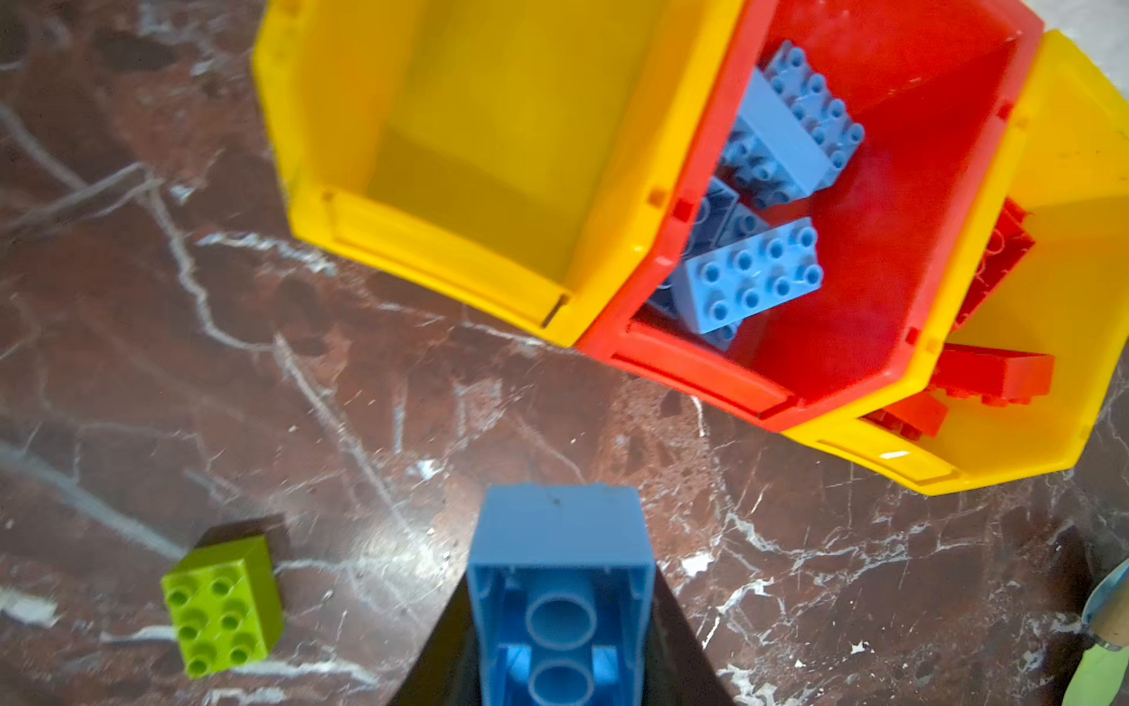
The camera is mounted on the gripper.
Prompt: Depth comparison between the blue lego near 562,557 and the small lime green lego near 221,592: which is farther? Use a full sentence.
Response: Of the blue lego near 562,557 and the small lime green lego near 221,592, the one with the larger depth is the small lime green lego.

